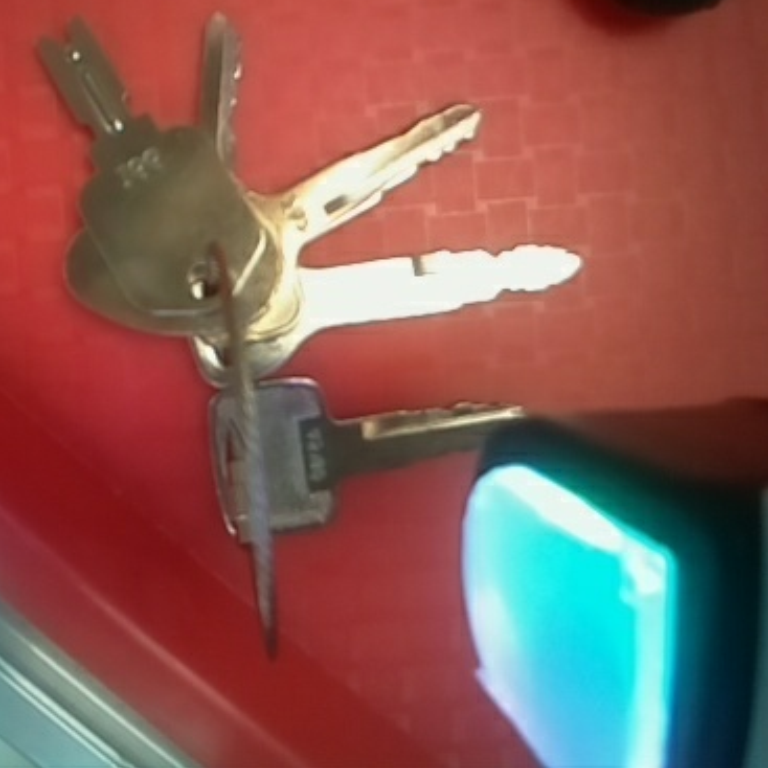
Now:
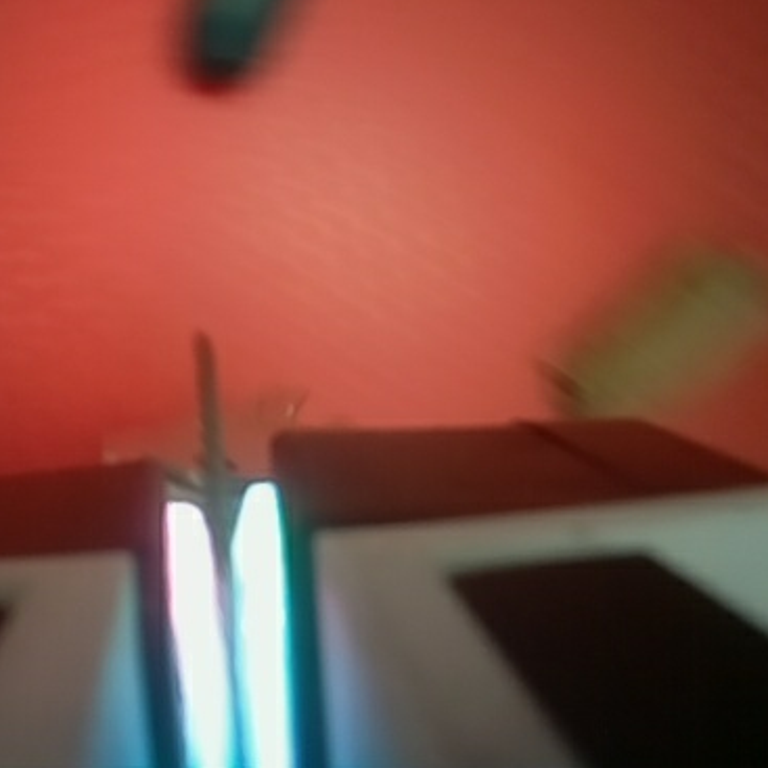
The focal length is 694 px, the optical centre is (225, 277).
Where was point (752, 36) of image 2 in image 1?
out of view
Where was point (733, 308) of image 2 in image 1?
out of view
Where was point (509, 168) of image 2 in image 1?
out of view
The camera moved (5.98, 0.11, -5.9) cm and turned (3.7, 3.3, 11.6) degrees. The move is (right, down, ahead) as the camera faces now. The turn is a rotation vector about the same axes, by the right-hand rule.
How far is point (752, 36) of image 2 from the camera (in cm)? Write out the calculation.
In image 1: out of view, so can't triangulate
Estimated depth ≈ 18.3 cm
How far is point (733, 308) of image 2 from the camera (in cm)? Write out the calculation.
In image 1: out of view, so can't triangulate
Estimated depth ≈ 17.4 cm
